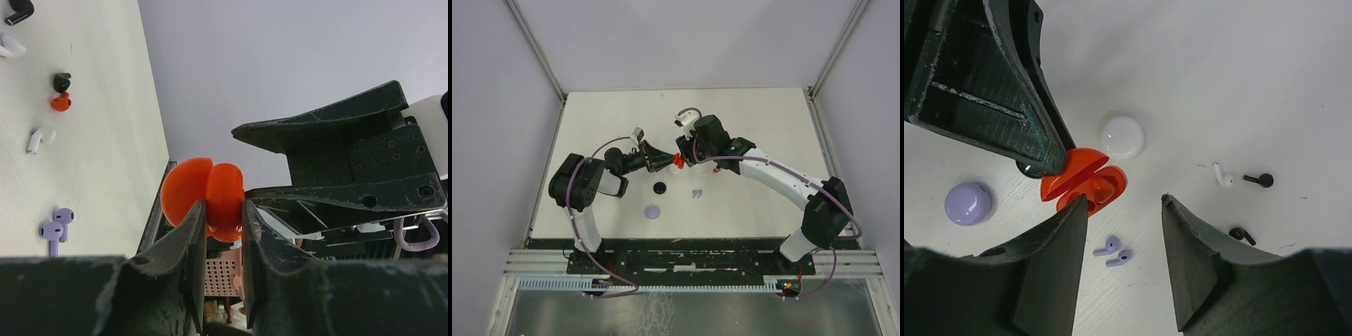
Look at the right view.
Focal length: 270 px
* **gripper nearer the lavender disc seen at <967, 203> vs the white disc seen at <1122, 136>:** the white disc
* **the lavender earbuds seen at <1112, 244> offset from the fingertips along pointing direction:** 46 mm
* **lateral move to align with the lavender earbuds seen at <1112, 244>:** 15 mm left
